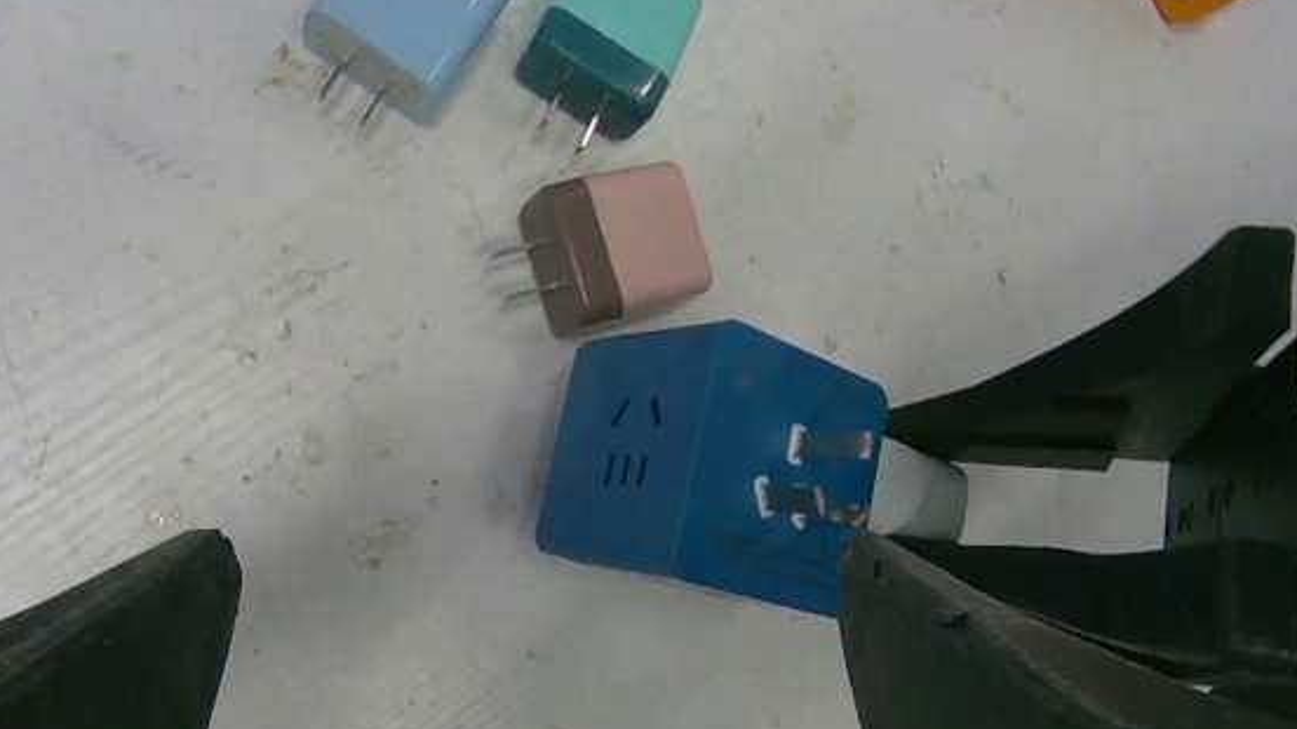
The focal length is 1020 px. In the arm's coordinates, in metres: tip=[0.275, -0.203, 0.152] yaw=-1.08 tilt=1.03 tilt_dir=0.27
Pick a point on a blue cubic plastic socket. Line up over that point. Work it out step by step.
Blue cubic plastic socket: at (694, 398)
Going straight down, the gripper lands at: (379, 548)
Offset right in the picture ~ 0.058 m
Offset up in the picture ~ 0.035 m
Picture right, in the arm's axes = (cos(yaw), sin(yaw)) = (cos(-1.08), sin(-1.08)) = (0.471, -0.882)
Picture up, in the arm's axes = (-sin(yaw), cos(yaw)) = (0.882, 0.471)
Move = offset right * picture right + offset up * picture up = 0.058 * (0.471, -0.882) + 0.035 * (0.882, 0.471) = (0.058, -0.035) m
New position = tip + move = (0.275, -0.203) + (0.058, -0.035) = (0.333, -0.238) m
Distance to move = sqrt(0.058**2 + (-0.035)**2) = 0.068 m
Lined up before the move (within 0.02 m)? 0.068 >= 0.02, so no
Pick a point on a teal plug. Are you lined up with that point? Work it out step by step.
Teal plug: at (597, 64)
Going straight down, the gripper lands at: (379, 548)
Offset right in the picture ~ 0.052 m
Offset up in the picture ~ 0.136 m
Picture right, in the arm's axes = (cos(yaw), sin(yaw)) = (cos(-1.08), sin(-1.08)) = (0.471, -0.882)
Picture up, in the arm's axes = (-sin(yaw), cos(yaw)) = (0.882, 0.471)
Move = offset right * picture right + offset up * picture up = 0.052 * (0.471, -0.882) + 0.136 * (0.882, 0.471) = (0.144, 0.018) m
New position = tip + move = (0.275, -0.203) + (0.144, 0.018) = (0.419, -0.185) m
Distance to move = sqrt(0.144**2 + 0.018**2) = 0.145 m
Lined up (within 0.02 m)? 0.145 >= 0.02, so no
